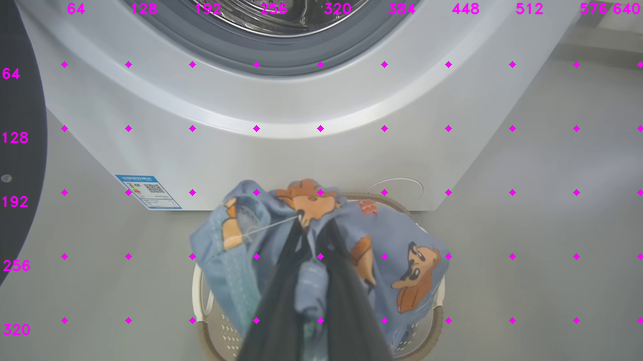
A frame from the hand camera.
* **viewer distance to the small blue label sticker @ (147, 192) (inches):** 16.0
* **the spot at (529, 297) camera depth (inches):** 15.4
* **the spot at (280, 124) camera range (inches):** 12.5
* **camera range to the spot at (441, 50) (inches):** 9.6
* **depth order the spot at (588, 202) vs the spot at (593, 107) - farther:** spot at (593, 107)
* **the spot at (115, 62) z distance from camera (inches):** 9.7
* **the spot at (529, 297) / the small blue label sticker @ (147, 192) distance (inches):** 26.0
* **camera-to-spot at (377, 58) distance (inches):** 10.1
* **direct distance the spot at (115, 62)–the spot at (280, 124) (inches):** 7.2
